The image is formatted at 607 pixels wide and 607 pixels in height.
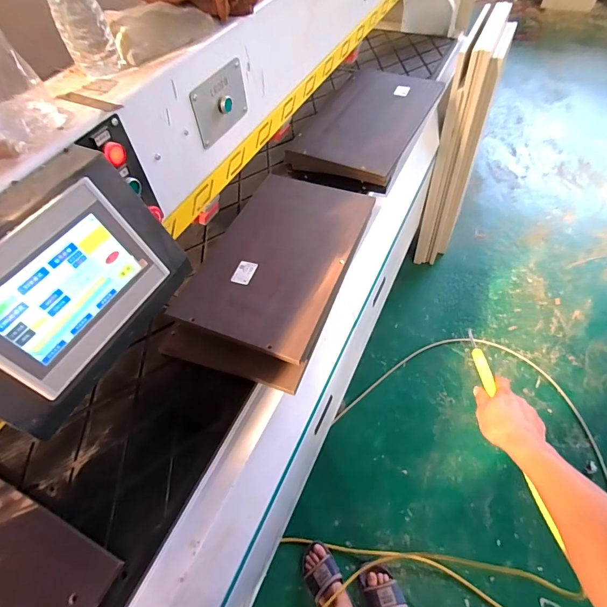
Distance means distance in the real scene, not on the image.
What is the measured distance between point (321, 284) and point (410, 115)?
678 mm

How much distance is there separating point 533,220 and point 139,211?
7.650 feet

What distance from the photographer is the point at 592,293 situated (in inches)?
75.01

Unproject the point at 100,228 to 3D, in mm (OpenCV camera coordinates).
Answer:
(-238, -87, 435)

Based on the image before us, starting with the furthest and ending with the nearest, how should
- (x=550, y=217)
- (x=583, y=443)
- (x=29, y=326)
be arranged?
1. (x=550, y=217)
2. (x=583, y=443)
3. (x=29, y=326)

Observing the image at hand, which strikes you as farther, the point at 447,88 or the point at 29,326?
the point at 447,88

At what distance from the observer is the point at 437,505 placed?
4.465ft

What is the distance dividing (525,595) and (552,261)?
61.70 inches

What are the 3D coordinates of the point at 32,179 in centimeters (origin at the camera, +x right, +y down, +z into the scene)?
(-29.9, -13.7, 40.9)

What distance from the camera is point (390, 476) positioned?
1.43 metres

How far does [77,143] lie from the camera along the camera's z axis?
1.489 ft

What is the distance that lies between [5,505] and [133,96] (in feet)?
2.24

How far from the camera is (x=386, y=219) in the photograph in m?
1.11

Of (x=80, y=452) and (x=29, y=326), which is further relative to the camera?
(x=80, y=452)

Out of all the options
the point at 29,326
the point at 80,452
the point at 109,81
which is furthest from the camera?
the point at 80,452

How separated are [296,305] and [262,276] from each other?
0.11m

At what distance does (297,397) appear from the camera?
80.6cm

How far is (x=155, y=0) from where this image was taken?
591mm

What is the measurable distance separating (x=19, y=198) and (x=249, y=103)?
1.660ft

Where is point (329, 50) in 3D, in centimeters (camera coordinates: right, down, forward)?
(6.8, -67.1, 98.2)

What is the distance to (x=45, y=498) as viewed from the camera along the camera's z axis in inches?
25.29

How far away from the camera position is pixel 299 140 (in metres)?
1.06
